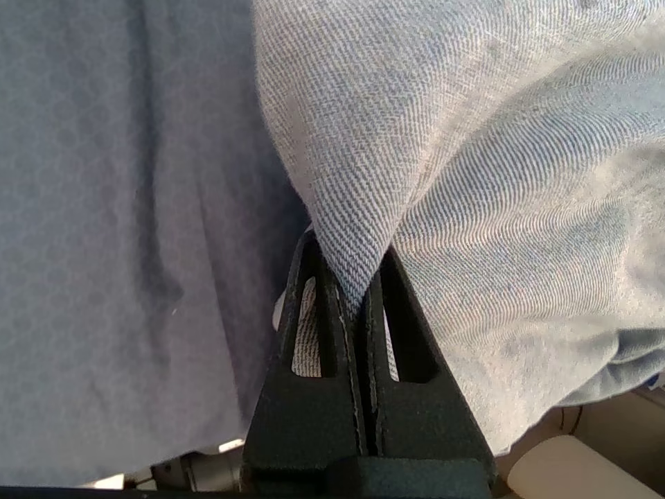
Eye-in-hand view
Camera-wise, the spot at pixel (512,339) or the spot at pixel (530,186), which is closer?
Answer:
spot at pixel (530,186)
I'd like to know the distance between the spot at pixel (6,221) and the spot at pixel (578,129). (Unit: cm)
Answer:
19.2
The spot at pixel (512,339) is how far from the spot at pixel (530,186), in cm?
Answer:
6.8
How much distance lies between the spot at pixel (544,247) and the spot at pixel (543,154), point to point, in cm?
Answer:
3.7
